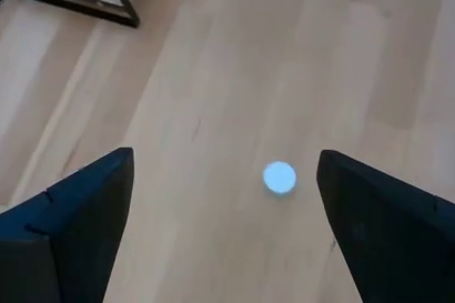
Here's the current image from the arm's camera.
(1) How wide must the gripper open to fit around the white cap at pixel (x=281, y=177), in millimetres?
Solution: about 29 millimetres
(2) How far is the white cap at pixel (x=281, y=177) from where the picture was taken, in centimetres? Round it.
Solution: about 31 centimetres
